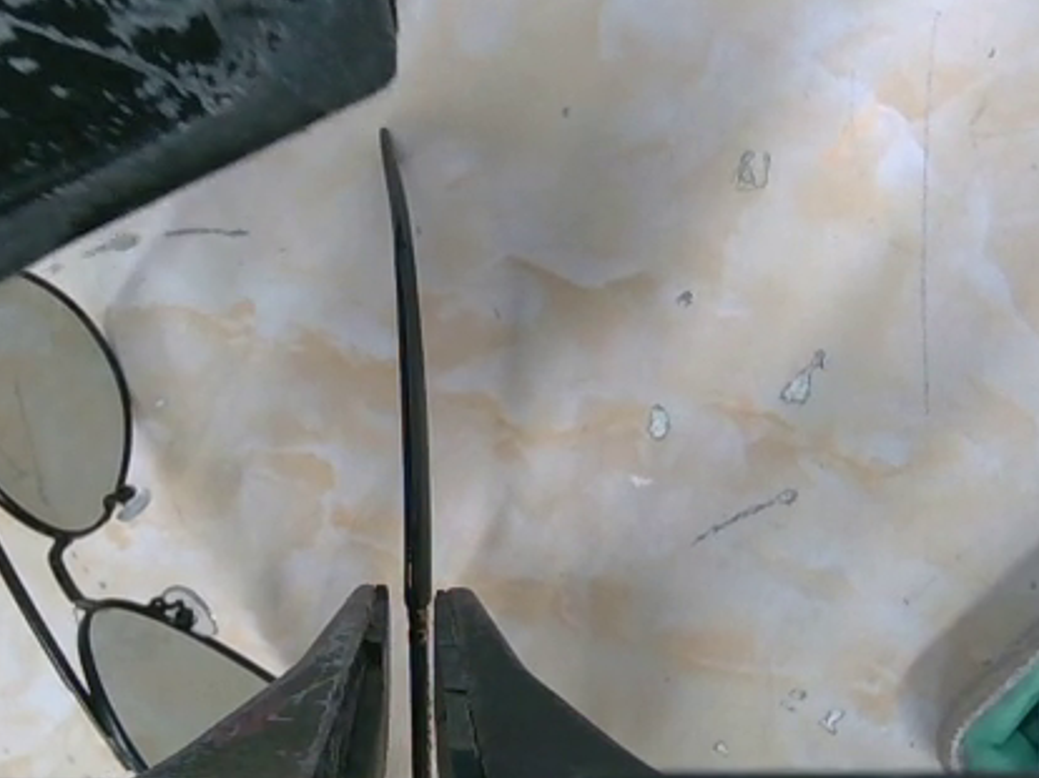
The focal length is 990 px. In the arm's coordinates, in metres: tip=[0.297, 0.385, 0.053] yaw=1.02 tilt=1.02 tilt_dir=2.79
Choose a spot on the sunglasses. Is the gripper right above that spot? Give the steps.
Sunglasses: at (31, 400)
Going straight down, the gripper lands at: (473, 607)
Error right in the picture ~ -0.101 m
Error up in the picture ~ 0.044 m
Picture right, in the arm's axes = (cos(yaw), sin(yaw)) = (cos(1.02), sin(1.02)) = (0.523, 0.852)
Picture up, in the arm's axes = (-sin(yaw), cos(yaw)) = (-0.852, 0.523)
Move = error right * picture right + error up * picture up = -0.101 * (0.523, 0.852) + 0.044 * (-0.852, 0.523) = (-0.090, -0.063) m
Target = tip + move = (0.297, 0.385) + (-0.090, -0.063) = (0.207, 0.322) m
Distance to move = sqrt((-0.090)**2 + (-0.063)**2) = 0.110 m
Lined up (within 0.02 m)? 0.110 >= 0.02, so no
